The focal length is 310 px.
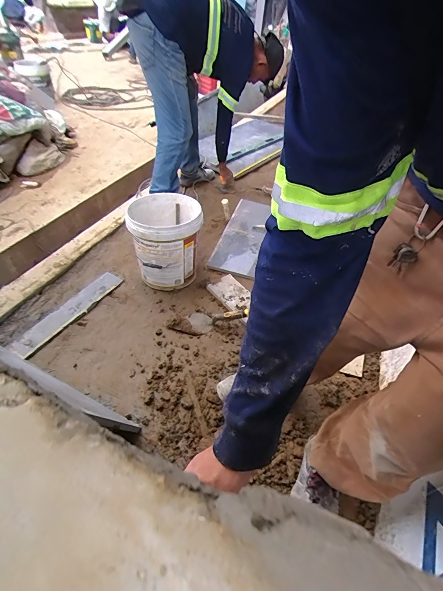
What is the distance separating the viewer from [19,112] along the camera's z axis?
6.557 feet

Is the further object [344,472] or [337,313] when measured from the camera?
[344,472]

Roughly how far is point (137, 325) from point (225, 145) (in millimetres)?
1129

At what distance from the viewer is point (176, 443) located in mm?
916

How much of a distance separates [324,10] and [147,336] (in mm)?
1099

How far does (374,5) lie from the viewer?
6.88 inches

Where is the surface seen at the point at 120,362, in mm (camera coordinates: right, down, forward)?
(-359, 238, 1100)

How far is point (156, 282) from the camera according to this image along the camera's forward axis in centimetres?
130.3

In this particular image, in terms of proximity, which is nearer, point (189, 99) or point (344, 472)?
point (344, 472)

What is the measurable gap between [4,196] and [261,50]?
5.480 feet

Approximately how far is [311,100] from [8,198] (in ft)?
7.18

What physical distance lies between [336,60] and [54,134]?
2.62m

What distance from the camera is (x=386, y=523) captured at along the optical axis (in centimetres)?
71.9

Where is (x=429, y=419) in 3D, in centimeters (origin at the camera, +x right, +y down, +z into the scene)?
(30.3, 18.0, 45.3)

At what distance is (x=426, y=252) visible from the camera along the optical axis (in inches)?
17.54

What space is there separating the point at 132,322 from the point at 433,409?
1.02 meters

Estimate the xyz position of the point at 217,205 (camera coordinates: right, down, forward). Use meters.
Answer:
(-0.022, -0.513, 1.773)

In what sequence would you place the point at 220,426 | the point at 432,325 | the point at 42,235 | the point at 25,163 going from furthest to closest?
the point at 25,163 > the point at 42,235 > the point at 220,426 > the point at 432,325

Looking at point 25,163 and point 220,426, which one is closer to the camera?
point 220,426

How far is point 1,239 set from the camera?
1620 millimetres

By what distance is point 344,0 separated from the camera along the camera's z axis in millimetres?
177

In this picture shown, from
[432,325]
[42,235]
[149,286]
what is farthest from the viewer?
[42,235]

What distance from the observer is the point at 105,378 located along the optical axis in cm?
104.8
